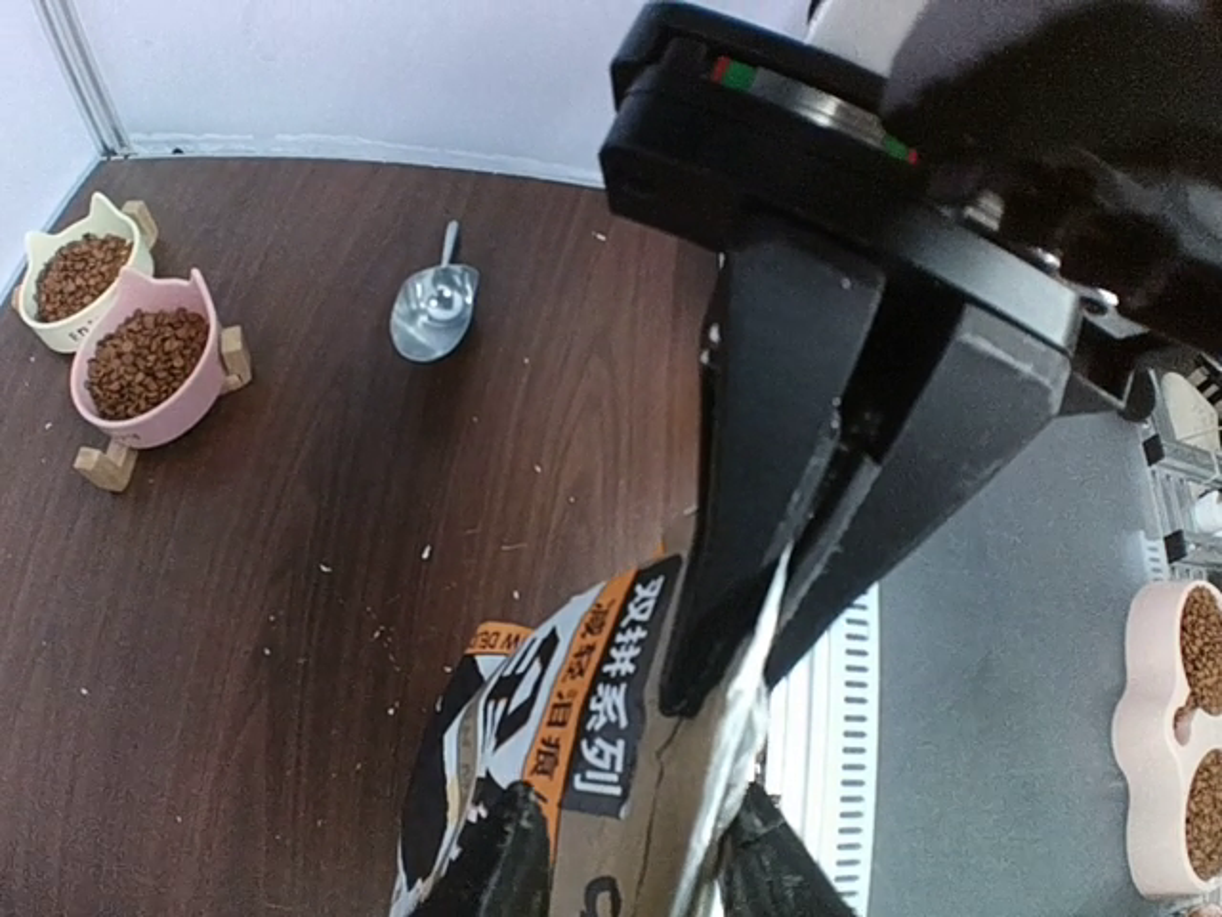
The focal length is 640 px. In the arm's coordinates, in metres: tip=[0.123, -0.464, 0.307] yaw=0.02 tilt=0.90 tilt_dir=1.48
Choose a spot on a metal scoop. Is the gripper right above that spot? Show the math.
Metal scoop: pixel (434, 304)
Where the gripper would land: (624, 806)
Gap right in the picture ≈ -0.110 m
Gap up in the picture ≈ 0.307 m
Picture right, in the arm's axes = (cos(yaw), sin(yaw)) = (cos(0.02), sin(0.02)) = (1.000, 0.020)
Picture up, in the arm's axes = (-sin(yaw), cos(yaw)) = (-0.020, 1.000)
Move = gap right × picture right + gap up × picture up = -0.110 × (1.000, 0.020) + 0.307 × (-0.020, 1.000) = (-0.116, 0.305) m
New position = tip + move = (0.123, -0.464) + (-0.116, 0.305) = (0.007, -0.159) m
Distance to move = √((-0.116)² + 0.305²) = 0.326 m
Lined up (within 0.02 m)? 0.326 ≥ 0.02, so no
